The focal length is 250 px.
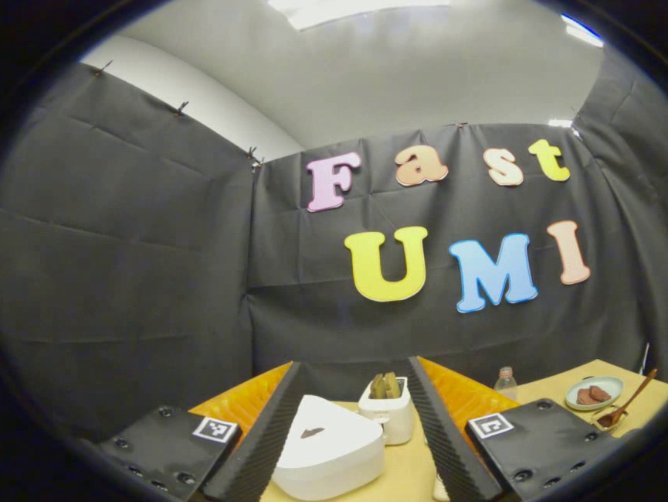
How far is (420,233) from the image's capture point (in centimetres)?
95.9

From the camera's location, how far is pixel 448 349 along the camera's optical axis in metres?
0.813

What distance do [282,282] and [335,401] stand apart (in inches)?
26.02

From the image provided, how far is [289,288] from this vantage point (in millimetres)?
1086

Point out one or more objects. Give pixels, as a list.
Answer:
- table (395, 491)
- closed white plastic rice cooker (327, 452)

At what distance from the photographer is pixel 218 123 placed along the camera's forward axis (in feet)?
5.843

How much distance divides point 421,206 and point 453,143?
17.51 inches

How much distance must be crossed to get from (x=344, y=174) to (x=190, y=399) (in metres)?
1.361

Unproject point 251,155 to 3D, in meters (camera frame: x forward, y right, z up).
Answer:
(1.401, -0.534, 0.683)

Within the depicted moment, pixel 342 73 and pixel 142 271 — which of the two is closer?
pixel 142 271

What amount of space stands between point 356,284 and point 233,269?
60.3 cm

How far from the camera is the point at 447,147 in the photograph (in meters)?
1.014

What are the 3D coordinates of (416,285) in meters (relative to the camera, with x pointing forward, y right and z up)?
(0.916, 0.322, -0.155)

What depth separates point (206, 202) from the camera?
1.051 metres

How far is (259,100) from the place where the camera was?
7.220ft

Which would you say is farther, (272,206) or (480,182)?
(272,206)

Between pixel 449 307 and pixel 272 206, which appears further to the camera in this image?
pixel 272 206

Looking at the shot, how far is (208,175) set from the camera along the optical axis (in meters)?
1.073
